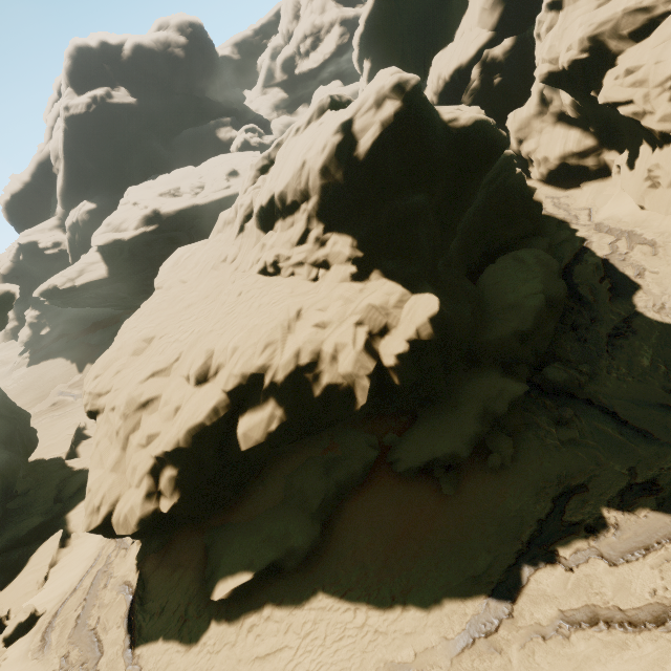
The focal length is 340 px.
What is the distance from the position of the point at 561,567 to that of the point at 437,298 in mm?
7925

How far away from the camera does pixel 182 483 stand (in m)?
12.0

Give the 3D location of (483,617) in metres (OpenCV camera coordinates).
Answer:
(3.82, 7.24, 8.63)

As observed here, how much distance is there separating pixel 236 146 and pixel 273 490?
219 feet

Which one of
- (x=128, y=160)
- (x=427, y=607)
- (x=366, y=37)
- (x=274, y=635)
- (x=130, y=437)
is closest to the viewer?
(x=427, y=607)

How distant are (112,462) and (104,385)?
4212 mm

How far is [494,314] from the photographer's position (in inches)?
547

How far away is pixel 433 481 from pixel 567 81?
22595 mm

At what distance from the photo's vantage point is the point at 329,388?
10547 millimetres

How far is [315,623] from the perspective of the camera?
9.80m

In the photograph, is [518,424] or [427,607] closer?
[427,607]

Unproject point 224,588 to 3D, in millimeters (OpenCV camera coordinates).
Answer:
(-3632, 8313, 11016)

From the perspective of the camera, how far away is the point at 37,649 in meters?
14.1

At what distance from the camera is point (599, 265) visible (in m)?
16.2

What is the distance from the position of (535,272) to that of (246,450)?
14.3 meters

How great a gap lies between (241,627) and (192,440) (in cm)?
601

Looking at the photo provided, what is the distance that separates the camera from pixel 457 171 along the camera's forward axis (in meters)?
12.6

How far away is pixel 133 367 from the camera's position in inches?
623

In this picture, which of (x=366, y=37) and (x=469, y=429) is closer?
(x=469, y=429)

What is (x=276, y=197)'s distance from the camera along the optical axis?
14891 mm

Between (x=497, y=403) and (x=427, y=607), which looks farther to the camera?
(x=497, y=403)

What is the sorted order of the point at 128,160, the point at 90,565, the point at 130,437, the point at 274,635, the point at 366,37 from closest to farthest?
the point at 274,635
the point at 130,437
the point at 90,565
the point at 366,37
the point at 128,160

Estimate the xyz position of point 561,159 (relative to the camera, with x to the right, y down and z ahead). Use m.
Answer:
(15.74, -12.24, 23.38)
